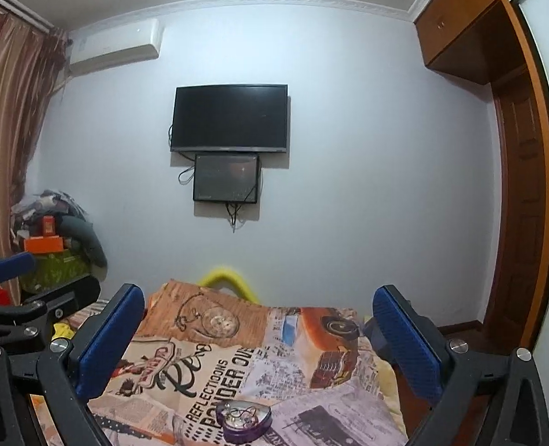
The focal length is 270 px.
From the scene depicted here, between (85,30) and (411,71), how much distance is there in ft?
9.251

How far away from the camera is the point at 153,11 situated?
61.06 inches

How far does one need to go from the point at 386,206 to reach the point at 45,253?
221.2cm

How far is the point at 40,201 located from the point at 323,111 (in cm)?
204.8

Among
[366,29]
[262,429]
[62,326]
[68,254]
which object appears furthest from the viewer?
[366,29]

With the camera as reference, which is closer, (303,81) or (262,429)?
(262,429)

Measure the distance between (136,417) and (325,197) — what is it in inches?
60.30

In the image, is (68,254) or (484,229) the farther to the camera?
(484,229)

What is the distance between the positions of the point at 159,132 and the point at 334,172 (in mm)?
1187

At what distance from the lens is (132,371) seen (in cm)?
53.1

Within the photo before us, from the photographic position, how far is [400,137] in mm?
1639

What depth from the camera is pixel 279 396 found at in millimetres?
495

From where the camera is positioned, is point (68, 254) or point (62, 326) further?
point (68, 254)

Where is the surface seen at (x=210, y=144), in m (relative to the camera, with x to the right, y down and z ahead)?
(-0.391, -0.482, 1.581)

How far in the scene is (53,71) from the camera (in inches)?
58.47

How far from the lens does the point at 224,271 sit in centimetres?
169.0

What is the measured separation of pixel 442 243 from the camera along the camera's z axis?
169.2 centimetres

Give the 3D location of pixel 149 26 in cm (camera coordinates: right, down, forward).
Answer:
(-89.2, -144.2, 144.6)

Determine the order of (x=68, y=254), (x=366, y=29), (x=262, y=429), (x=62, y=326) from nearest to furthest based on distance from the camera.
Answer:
(x=262, y=429) → (x=62, y=326) → (x=68, y=254) → (x=366, y=29)

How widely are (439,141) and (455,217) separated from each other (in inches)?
21.94

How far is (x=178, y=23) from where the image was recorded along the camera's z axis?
157.7 centimetres

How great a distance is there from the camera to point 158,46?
155.7 centimetres

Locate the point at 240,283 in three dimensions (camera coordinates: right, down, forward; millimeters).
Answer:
(-210, 381, 1687)
